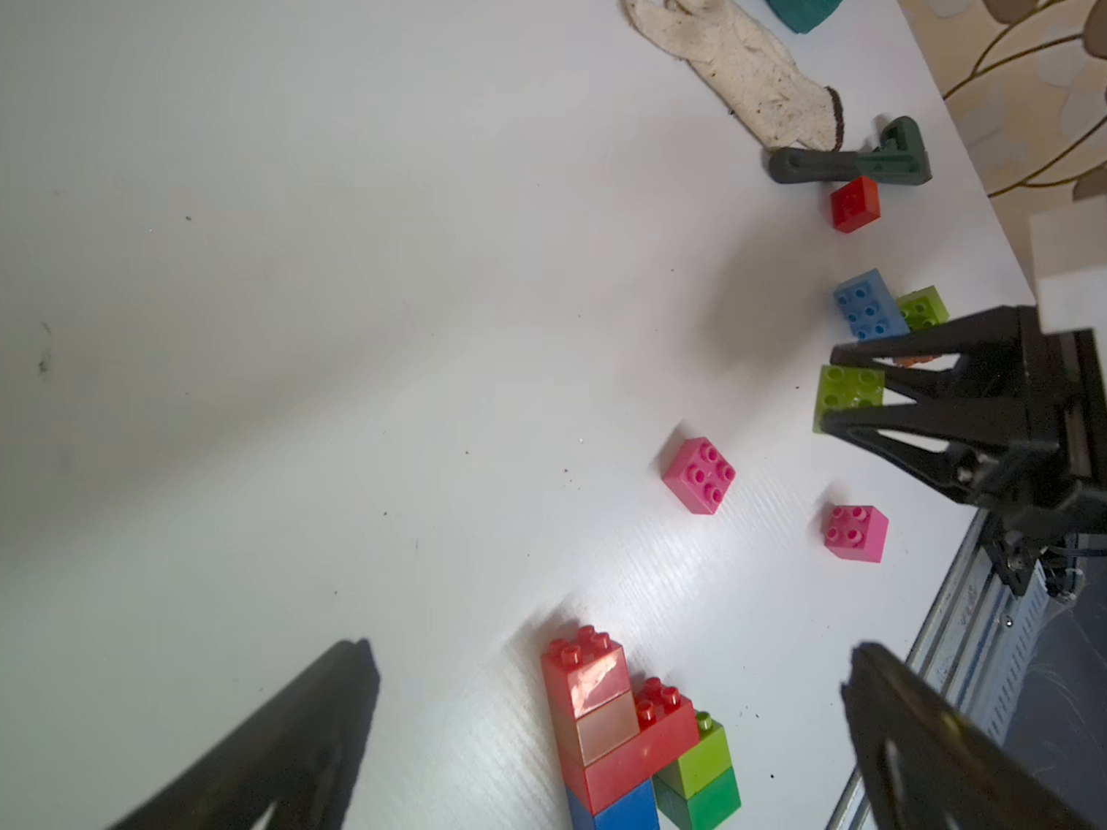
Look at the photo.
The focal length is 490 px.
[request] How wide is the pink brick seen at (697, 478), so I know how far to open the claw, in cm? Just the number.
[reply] 3.6
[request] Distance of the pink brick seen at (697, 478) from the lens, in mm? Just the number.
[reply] 287
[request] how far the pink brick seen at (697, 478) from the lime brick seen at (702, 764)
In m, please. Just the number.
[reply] 0.134
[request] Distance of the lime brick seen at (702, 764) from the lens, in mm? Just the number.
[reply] 245
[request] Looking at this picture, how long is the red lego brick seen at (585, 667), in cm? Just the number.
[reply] 4.1
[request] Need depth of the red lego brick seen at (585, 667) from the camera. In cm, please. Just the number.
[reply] 22.4
